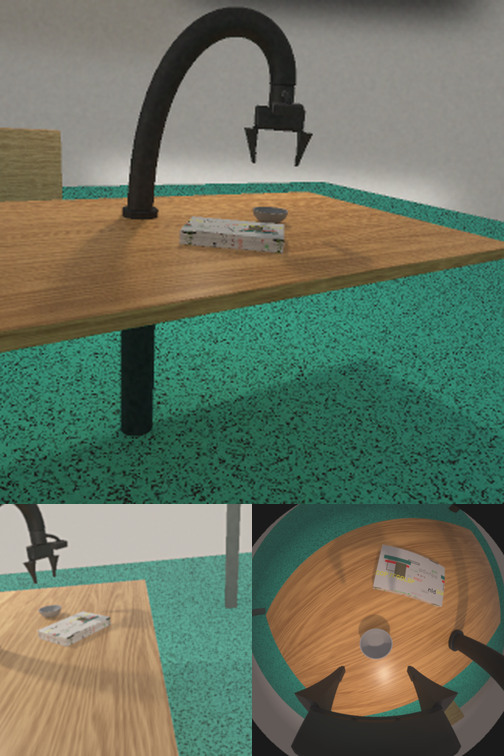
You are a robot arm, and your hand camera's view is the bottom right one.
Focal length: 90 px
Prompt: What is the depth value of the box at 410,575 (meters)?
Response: Approximately 0.216 m.

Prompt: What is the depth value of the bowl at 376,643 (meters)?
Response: Approximately 0.284 m.

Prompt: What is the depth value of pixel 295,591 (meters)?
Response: Approximately 0.235 m.

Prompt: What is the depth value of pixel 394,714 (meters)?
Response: Approximately 1.290 m.

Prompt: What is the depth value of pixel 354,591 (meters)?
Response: Approximately 0.251 m.

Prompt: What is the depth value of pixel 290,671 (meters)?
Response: Approximately 1.019 m.

